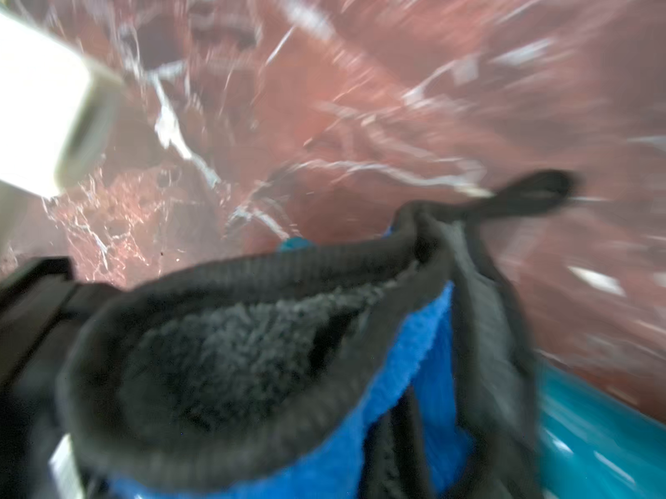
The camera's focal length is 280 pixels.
- How far back from the lens is point (72, 197)? (in centimetres) Tell me briefly.
- Somewhere near 22.5 centimetres.
- What's the as-the-crow-flies distance from point (508, 165) to point (72, 197)? (in centimetres) Tell me briefly.
- They're about 31.7 centimetres apart.
- Compared with point (438, 198), is point (180, 95) closer to the camera?
- no
- Which is farther away in this picture, point (508, 165) or point (167, 218)? Tell me briefly.
- That's point (167, 218).
- How far is point (417, 100) from where the picture was taken? (in centimetres) Tell me briefly.
- It's about 13.6 centimetres away.
- Calculate the distance from point (420, 157) to point (417, 100). (in centimetres) Tell me briefly.
- approx 2.5 centimetres
